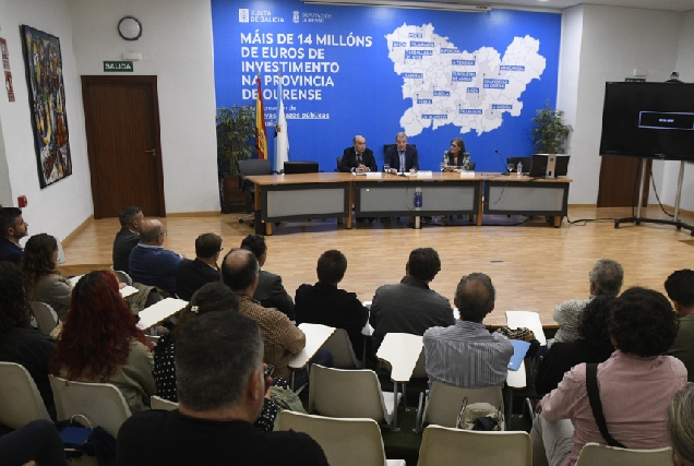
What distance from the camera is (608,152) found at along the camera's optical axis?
29.1 feet

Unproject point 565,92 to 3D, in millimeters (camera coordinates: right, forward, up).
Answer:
(3883, 10266, 2498)

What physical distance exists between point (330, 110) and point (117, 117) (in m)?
3.37

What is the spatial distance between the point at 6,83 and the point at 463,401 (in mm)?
5361

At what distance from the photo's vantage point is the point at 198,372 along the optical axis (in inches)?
48.7

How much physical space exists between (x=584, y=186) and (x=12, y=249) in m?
9.29

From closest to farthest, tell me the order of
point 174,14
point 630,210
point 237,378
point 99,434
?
1. point 237,378
2. point 99,434
3. point 174,14
4. point 630,210

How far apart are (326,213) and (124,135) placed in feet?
11.4

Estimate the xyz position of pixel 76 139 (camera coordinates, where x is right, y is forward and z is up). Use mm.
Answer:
(-3951, 8461, 1373)

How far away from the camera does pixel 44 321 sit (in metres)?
3.32

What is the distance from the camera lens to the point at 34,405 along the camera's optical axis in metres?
2.36

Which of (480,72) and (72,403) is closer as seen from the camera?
(72,403)

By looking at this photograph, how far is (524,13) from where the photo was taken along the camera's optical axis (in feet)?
32.9

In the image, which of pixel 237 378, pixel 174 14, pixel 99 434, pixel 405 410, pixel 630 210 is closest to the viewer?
pixel 237 378

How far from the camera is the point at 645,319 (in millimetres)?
2080

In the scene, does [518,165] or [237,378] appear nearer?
[237,378]

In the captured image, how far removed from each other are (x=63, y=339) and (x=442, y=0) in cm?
898

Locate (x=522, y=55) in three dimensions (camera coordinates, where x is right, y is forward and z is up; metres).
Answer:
(3.07, 10.12, 3.11)

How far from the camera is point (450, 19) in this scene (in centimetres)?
984

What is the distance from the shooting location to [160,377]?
2322mm

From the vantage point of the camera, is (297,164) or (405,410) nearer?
(405,410)

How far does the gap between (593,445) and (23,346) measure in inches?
89.8

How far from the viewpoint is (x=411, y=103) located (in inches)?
392
